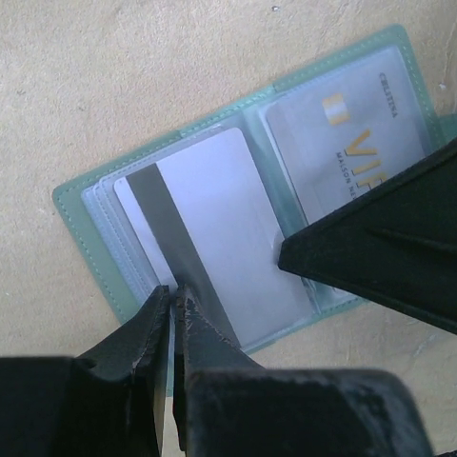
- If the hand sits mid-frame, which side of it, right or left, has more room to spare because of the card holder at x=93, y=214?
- Right
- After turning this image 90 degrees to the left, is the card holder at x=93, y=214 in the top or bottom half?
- Bottom
